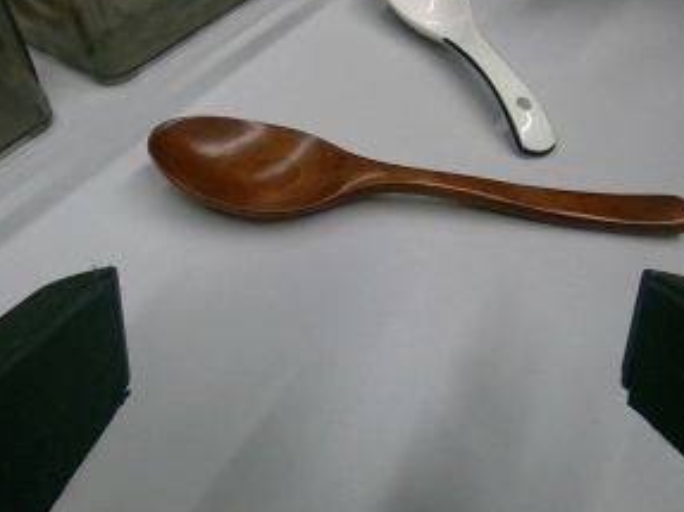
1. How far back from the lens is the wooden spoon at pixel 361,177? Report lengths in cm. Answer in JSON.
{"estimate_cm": 17.0}
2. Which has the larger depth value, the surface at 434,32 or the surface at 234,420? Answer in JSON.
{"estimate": "surface at 434,32"}
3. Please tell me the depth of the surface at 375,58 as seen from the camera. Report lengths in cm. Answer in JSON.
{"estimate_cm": 23.2}
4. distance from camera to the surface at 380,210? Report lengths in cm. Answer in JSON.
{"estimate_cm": 17.7}
